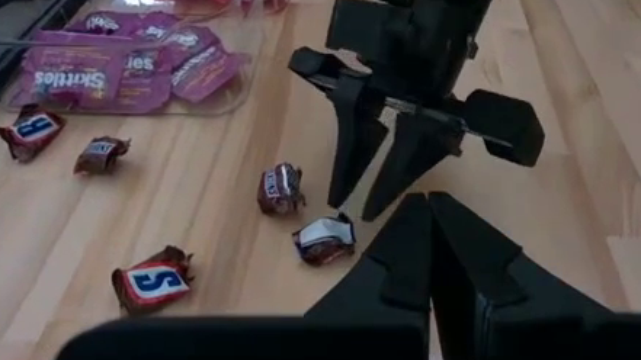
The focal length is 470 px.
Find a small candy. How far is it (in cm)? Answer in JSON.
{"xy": [148, 283], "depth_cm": 29.2}
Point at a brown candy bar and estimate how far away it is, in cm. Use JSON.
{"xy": [106, 148], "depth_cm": 36.2}
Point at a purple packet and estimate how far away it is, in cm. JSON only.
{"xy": [207, 71], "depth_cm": 43.8}
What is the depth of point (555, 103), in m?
0.439
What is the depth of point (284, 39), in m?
0.508
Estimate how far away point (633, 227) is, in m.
0.344
